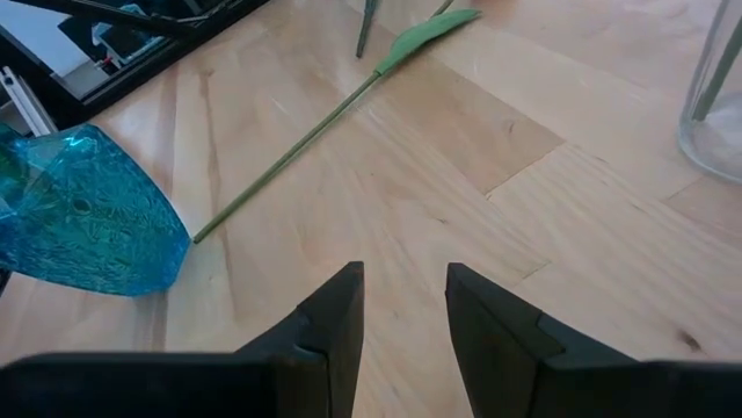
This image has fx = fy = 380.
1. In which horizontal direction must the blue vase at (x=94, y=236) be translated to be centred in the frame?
Right
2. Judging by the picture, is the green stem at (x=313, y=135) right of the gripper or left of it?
Left
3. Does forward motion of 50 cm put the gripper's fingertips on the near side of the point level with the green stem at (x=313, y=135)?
No
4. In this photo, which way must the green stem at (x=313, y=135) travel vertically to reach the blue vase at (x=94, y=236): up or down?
Down
